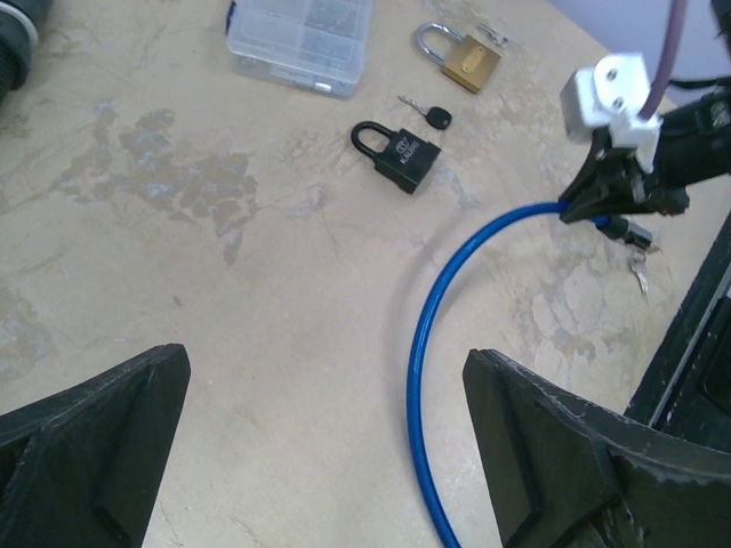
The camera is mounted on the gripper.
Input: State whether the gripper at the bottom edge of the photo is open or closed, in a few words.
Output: It's open
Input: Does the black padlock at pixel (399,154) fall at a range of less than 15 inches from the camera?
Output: No.
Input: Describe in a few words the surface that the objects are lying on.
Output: A beige, stone-patterned surface
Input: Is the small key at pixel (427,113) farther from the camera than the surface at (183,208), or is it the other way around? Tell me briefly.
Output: I think the small key at pixel (427,113).
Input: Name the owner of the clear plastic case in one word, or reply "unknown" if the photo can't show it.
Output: Unknown
